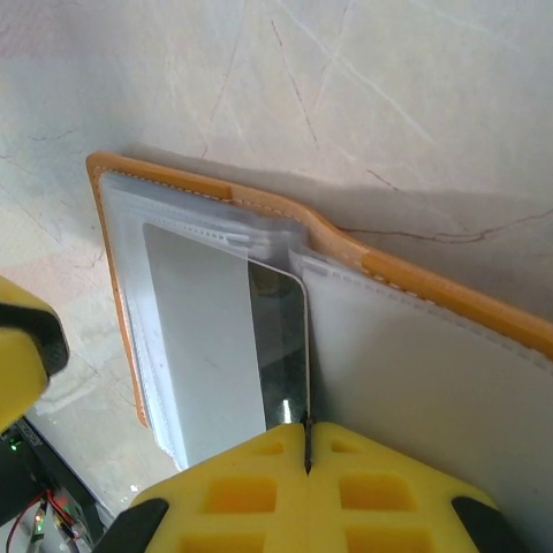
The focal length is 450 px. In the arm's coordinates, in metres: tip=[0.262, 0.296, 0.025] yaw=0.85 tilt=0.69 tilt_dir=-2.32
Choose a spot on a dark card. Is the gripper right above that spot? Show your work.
Dark card: pixel (280, 335)
Where the gripper would land: (352, 407)
Error right in the image ≈ -0.008 m
Error up in the image ≈ 0.024 m
Image right, in the arm's axes = (cos(yaw), sin(yaw)) = (cos(0.85), sin(0.85)) = (0.660, 0.751)
Image up, in the arm's axes = (-sin(yaw), cos(yaw)) = (-0.751, 0.660)
Move = error right · image right + error up · image up = -0.008 · (0.660, 0.751) + 0.024 · (-0.751, 0.660) = (-0.023, 0.010) m
New position = tip + move = (0.262, 0.296) + (-0.023, 0.010) = (0.239, 0.306) m
Distance to move = √((-0.023)² + 0.010²) = 0.025 m
Lined up (within 0.02 m)? 0.025 ≥ 0.02, so no
